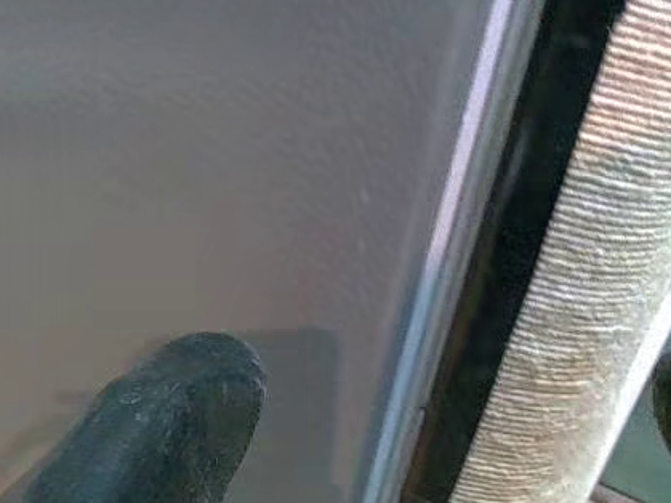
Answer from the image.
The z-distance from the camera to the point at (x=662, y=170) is 11.8 centimetres.
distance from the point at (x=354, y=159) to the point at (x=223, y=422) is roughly 6.8 centimetres
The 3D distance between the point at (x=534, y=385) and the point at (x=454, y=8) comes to 7.9 centimetres.
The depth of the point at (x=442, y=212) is 13.2 centimetres.
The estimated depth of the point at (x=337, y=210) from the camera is 14.3 centimetres.
